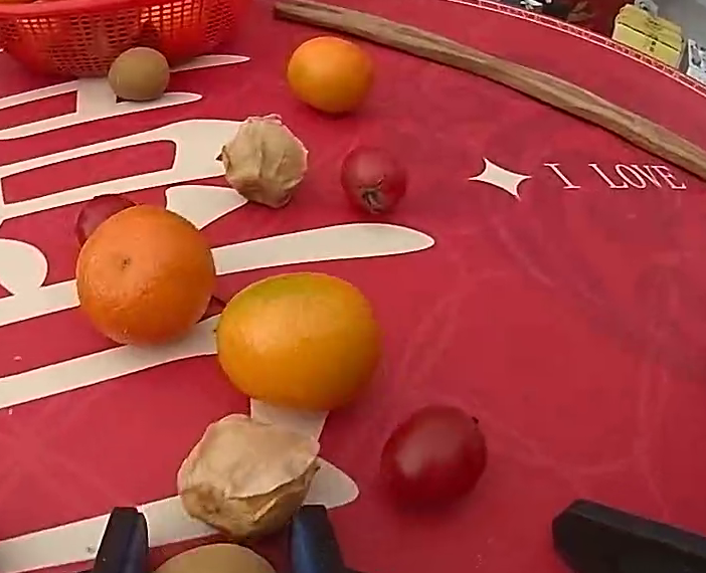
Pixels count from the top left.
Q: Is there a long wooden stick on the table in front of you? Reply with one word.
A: Yes
Q: Could you estimate how far the red tablecloth at column 583, row 311 is from the camera?
A: 19.3 cm.
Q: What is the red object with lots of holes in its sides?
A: A plastic basket
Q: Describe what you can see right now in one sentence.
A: Several small orange, dark red and brown fruits, along with two papery tan husks, are spread on a red surface with pale lettering, near a red basket and a wooden stick.
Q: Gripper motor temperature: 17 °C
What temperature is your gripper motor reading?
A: My gripper motor is reading 17 °C.
